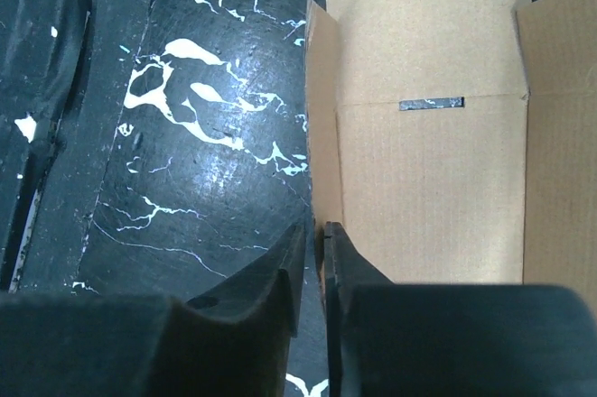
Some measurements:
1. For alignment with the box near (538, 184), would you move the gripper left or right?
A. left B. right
B
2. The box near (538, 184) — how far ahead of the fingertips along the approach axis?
0.03 metres.
